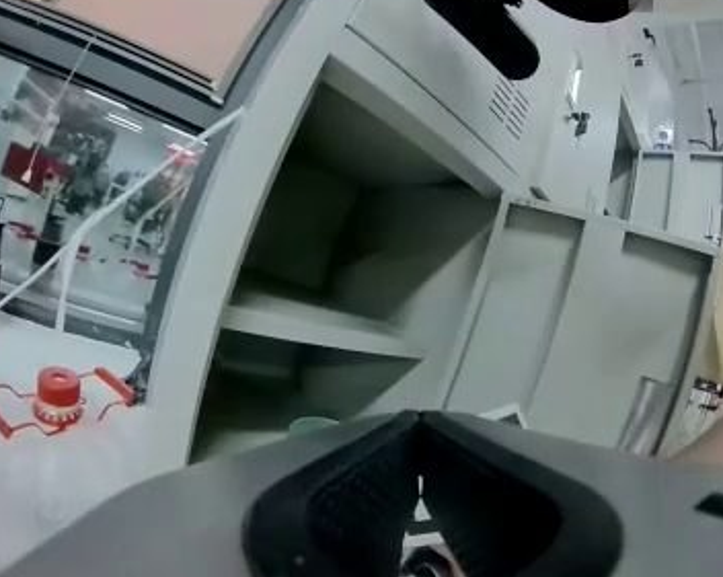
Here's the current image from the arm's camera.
| estimated depth of the point at 569,198 | 399 millimeters. |
| estimated depth of the point at 553,35 | 313 millimeters. |
| estimated depth of the point at 559,411 | 274 millimeters. |
